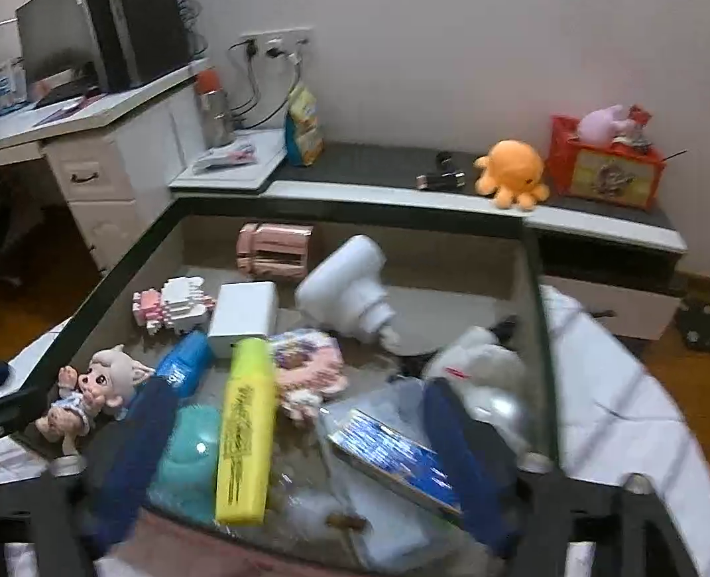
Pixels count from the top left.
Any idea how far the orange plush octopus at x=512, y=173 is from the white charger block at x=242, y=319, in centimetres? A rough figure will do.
87 centimetres
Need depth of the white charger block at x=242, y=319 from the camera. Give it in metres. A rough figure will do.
0.25 metres
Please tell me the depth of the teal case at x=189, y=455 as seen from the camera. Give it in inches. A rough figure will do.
7 inches
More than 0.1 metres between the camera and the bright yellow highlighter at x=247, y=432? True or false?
true
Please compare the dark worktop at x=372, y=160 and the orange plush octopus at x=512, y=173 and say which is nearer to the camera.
the orange plush octopus
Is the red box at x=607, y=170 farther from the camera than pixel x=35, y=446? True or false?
true
